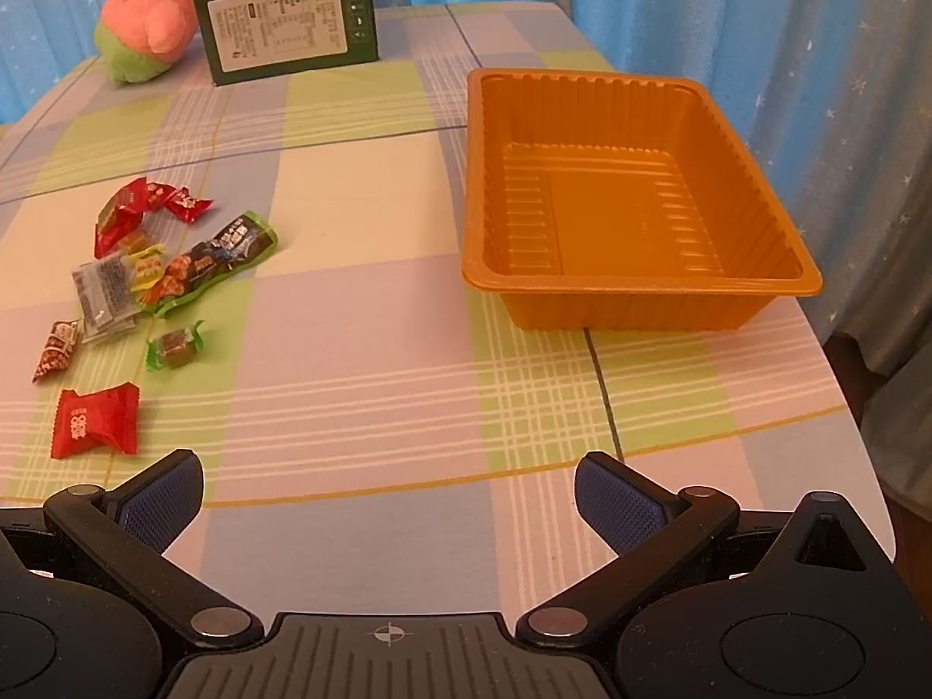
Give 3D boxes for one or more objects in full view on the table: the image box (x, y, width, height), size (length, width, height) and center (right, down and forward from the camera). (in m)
- red snack packet: [51, 383, 88, 76]; [0.060, 0.042, 0.024]; [-0.220, 0.046, 0.293] m

